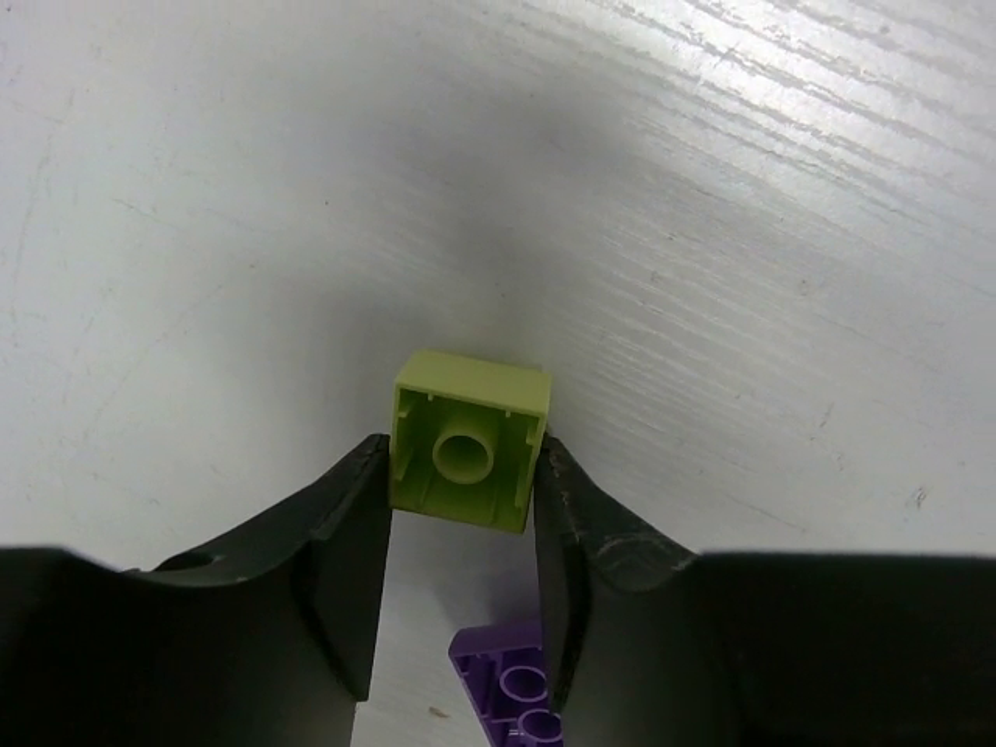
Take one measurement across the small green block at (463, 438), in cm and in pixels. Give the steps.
Real span ≈ 3.7 cm
Edge pixels: (450, 518), (478, 359)
Span in pixels = √((478 - 450)² + (518 - 359)²) = 161 px
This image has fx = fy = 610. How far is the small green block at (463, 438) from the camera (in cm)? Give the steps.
Distance from the camera = focal length · real span / span in pixels = 610 · 3.7 / 161 = 14.0 cm
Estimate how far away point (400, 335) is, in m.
0.146
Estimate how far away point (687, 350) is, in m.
0.137
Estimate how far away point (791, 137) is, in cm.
11.7
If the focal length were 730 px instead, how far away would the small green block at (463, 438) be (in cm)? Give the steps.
Distance from the camera = focal length · real span / span in pixels = 730 · 3.7 / 161 = 16.8 cm
